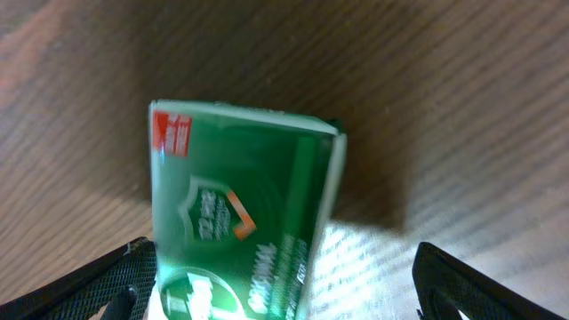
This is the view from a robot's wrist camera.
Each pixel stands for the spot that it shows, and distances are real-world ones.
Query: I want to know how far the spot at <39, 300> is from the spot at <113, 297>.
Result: ~1.8 centimetres
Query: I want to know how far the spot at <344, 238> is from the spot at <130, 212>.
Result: ~8.7 centimetres
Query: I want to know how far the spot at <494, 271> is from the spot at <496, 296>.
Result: ~5.6 centimetres
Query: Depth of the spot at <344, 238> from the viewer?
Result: 10.9 centimetres or so.
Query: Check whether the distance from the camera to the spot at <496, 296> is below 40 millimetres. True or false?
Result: false
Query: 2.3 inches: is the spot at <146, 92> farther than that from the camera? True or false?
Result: true
